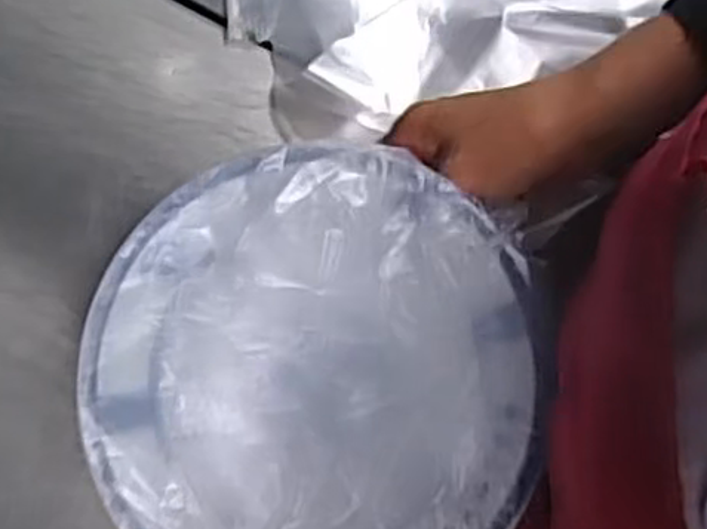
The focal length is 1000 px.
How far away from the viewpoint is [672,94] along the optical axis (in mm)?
437

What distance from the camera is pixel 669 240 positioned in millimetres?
277

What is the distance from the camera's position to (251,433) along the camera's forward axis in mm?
440

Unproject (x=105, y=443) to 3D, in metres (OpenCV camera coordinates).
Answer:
(-0.109, 0.078, 0.450)

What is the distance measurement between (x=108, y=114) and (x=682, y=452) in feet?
1.27

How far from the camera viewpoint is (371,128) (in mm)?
526

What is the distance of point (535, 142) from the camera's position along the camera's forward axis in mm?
448

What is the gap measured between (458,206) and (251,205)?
0.311 feet

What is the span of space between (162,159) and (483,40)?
0.19 meters

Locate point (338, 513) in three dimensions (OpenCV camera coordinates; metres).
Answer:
(-0.007, 0.105, 0.448)

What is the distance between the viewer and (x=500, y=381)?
0.47 m

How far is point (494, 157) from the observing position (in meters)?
0.46

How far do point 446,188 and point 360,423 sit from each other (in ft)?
0.37

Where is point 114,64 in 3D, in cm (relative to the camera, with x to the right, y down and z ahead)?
(-13.6, -11.3, 55.4)

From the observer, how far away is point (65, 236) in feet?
1.78

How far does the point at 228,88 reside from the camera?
55.1 centimetres

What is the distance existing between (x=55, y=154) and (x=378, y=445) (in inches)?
9.42

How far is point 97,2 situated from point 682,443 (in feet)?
1.39
